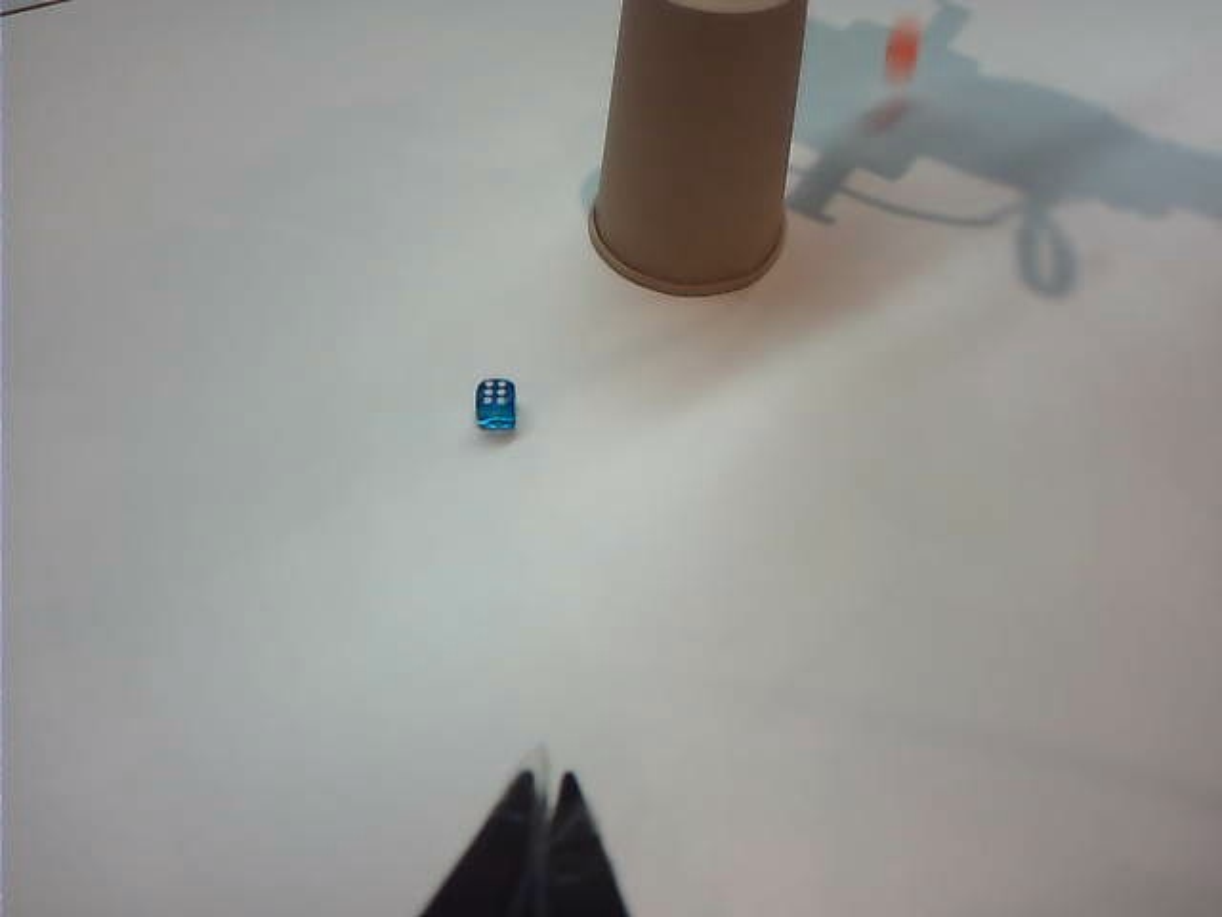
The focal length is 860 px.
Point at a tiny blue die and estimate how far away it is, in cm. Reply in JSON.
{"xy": [493, 396], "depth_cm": 26.1}
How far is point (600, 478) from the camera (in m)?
0.260
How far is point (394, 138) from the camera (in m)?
0.347
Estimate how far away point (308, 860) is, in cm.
19.7
